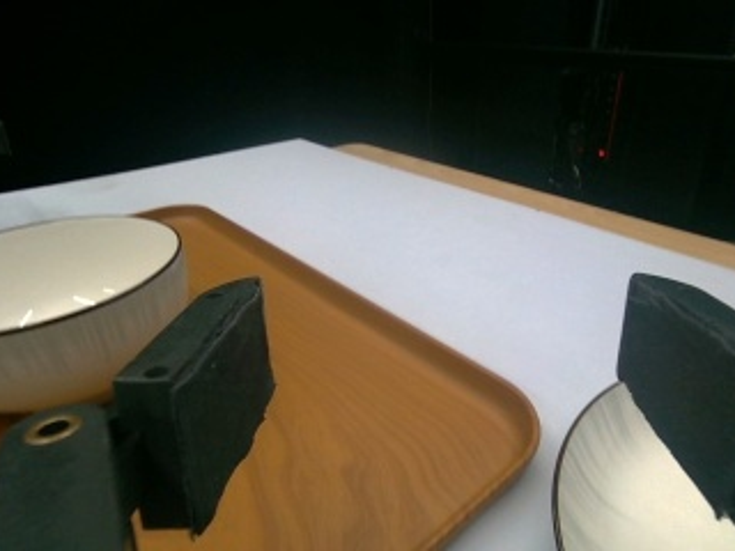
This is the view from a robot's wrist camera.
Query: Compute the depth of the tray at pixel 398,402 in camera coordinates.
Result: 9.1 inches from the camera.
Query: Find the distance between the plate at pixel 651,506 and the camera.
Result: 6.7 inches from the camera.
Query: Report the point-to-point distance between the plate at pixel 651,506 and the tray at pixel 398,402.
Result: It comes to 4.3 inches.
